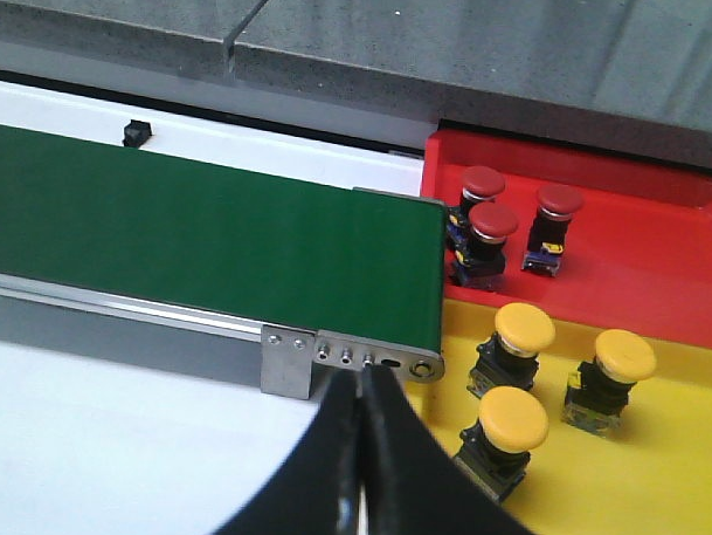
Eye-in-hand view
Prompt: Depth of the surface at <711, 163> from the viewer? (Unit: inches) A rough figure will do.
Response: approximately 23in

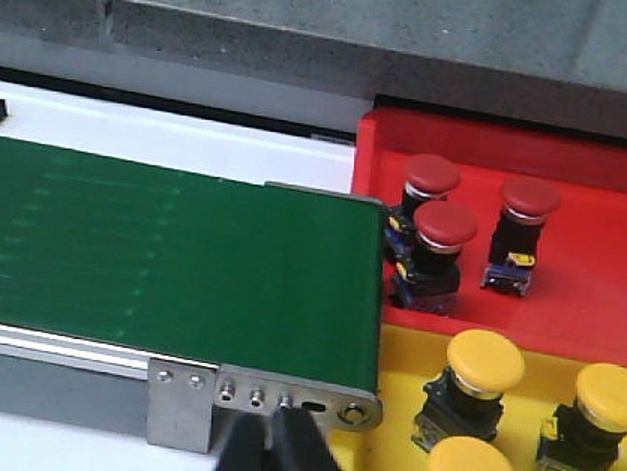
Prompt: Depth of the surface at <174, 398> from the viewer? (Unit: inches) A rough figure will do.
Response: approximately 14in

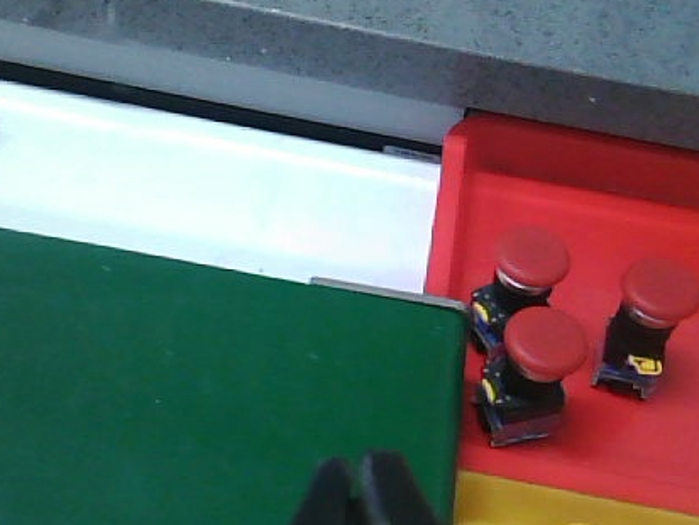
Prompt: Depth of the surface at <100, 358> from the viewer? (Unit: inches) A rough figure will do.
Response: approximately 14in

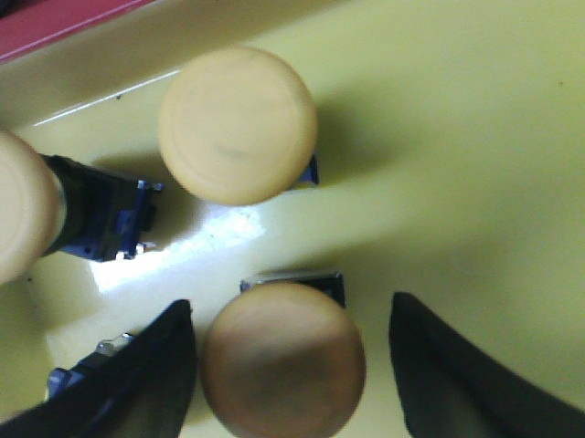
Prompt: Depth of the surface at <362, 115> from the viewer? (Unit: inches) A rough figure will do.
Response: approximately 7in

